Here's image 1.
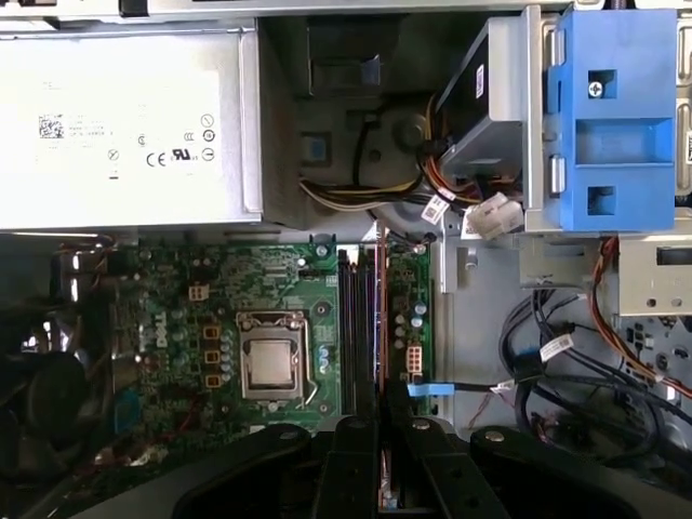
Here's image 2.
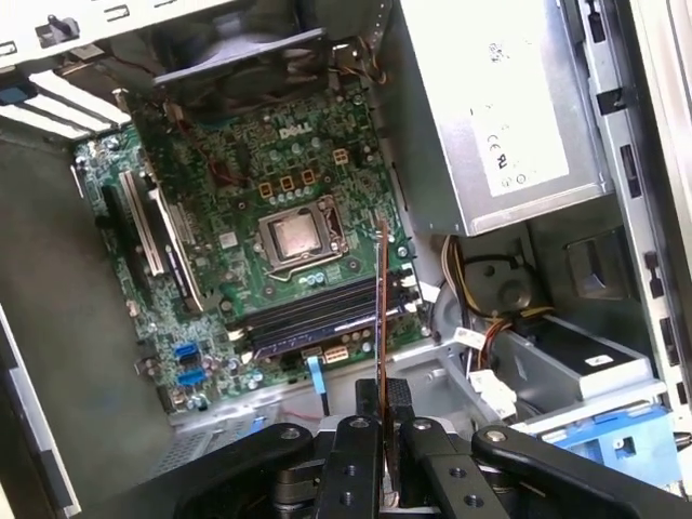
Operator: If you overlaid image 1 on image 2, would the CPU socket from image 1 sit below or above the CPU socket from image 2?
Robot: Below.
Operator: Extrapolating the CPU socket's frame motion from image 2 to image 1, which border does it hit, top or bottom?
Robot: Bottom.
